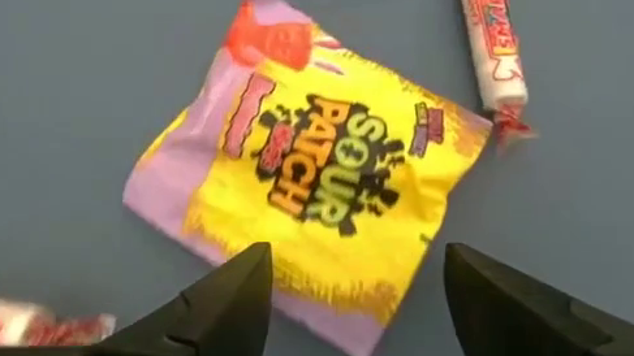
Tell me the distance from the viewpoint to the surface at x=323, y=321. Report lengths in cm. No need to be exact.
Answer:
11 cm
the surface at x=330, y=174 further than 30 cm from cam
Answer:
no
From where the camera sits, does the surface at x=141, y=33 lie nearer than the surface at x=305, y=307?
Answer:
no
